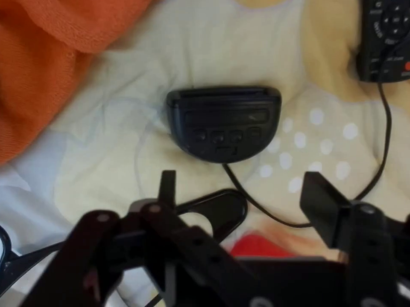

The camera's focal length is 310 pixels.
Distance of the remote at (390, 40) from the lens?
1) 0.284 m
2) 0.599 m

1

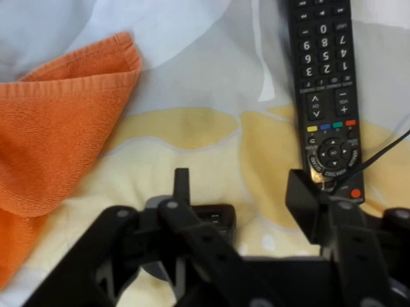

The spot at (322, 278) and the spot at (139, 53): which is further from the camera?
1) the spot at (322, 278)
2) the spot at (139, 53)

2

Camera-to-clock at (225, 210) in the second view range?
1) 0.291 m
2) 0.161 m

1

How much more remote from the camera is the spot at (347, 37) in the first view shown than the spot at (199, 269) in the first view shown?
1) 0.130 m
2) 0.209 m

2

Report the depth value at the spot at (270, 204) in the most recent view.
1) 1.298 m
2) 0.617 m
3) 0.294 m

3

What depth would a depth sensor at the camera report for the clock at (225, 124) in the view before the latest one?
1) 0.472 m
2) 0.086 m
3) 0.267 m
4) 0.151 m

3

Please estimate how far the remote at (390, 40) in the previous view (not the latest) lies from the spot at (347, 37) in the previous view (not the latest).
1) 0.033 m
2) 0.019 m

1

